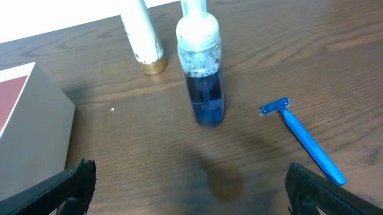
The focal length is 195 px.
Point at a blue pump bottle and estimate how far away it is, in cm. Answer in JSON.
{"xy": [202, 71], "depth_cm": 18.7}
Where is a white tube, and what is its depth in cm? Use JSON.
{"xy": [141, 33], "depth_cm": 29.1}
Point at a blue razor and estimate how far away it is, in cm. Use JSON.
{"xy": [305, 140], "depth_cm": 21.2}
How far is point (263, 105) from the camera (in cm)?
26.6
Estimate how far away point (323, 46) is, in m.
0.33
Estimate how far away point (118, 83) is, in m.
0.35
